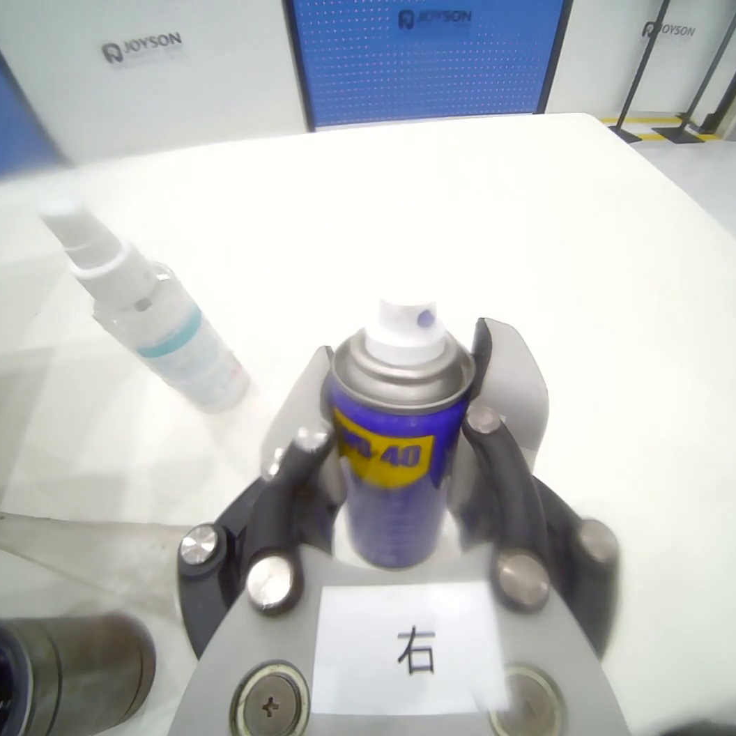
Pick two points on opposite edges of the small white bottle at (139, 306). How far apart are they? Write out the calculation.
Physical span ≈ 3.8 cm
Edge pixels: (112, 334), (172, 274)
Apparent span = √((172 − 112)² + (334 − 274)²) = 85 px
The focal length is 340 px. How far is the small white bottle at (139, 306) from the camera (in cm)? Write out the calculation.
Depth = focal length × physical span / apparent span = 340 × 3.8 / 85 = 15.2 cm
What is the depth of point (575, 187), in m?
0.369
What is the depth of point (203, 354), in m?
0.179
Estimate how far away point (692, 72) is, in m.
2.088
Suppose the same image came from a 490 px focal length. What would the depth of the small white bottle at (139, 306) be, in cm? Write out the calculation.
Depth = focal length × physical span / apparent span = 490 × 3.8 / 85 = 21.9 cm
